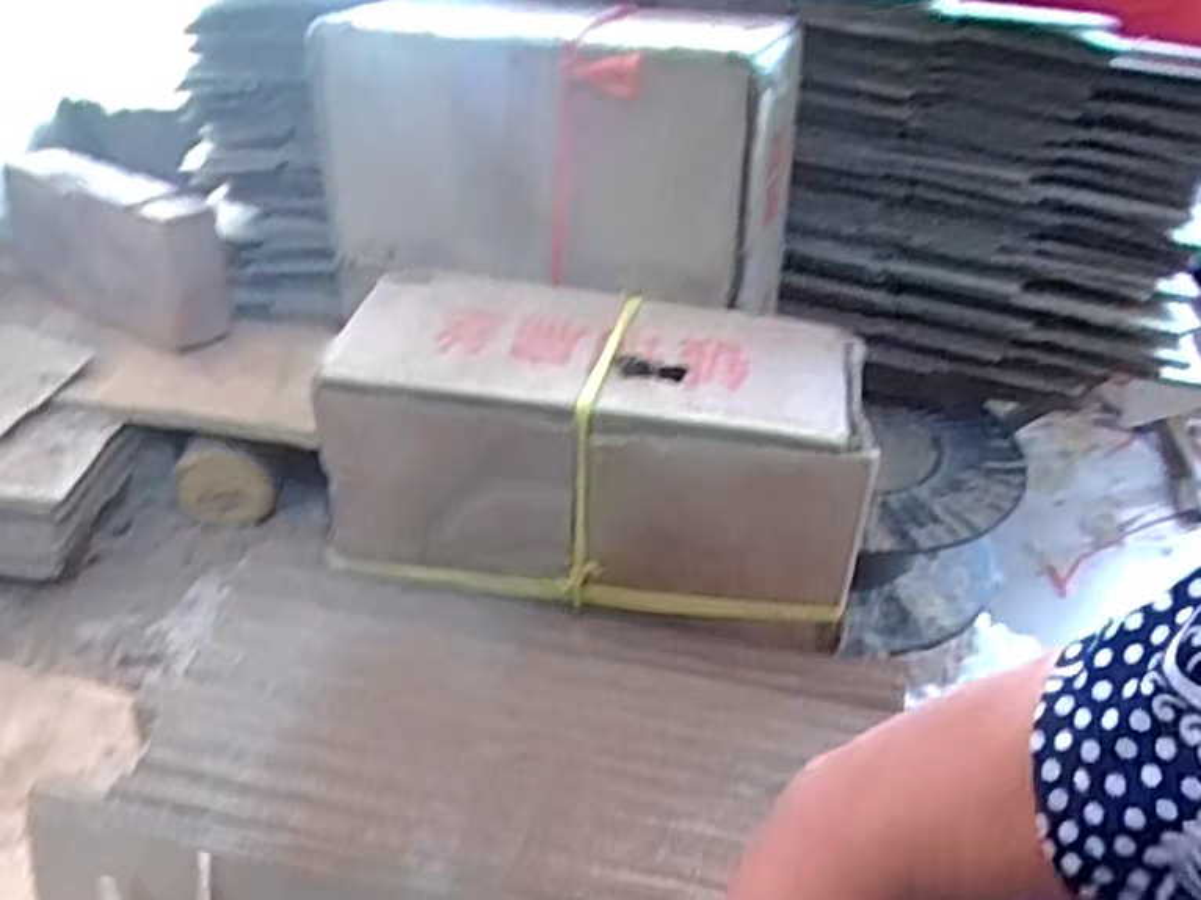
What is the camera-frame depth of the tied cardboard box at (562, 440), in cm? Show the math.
Opposite edges: (314, 398), (872, 497)
True size across the line of sight ≈ 30.7 cm
Size in pixels = √((872 - 314)² + (497 - 398)²) = 567 px
Focal length ≈ 1010 px
Distance = focal length · true size / size in pixels = 1010 · 30.7 / 567 = 54.7 cm
